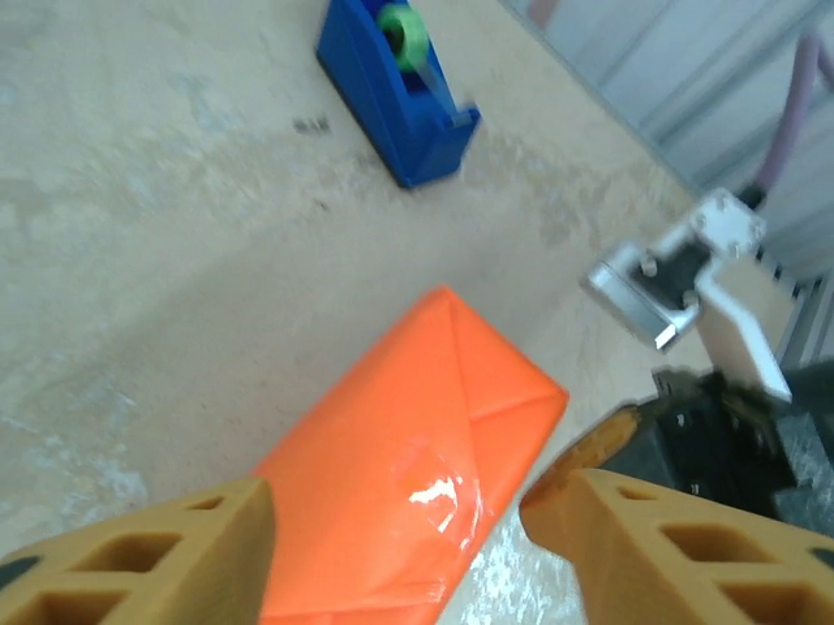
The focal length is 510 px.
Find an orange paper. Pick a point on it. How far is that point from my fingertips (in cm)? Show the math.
Where the fingertips would meet: at (416, 494), depth ≈ 9.4 cm
Orange paper: at (395, 478), depth ≈ 15.7 cm
Ahead = object depth − fingertip depth = 15.7 − 9.4 = 6.3 cm
Right of the fingertips ≈ -0.6 cm
Down from the fingertips ≈ 1.8 cm
Total distance = √(ahead² + right² + down²) = √(6.3² + (-0.6)² + 1.8²) = 6.6 cm
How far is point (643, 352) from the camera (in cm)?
43.5
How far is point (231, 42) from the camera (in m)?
0.40
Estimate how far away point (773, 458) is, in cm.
15.9
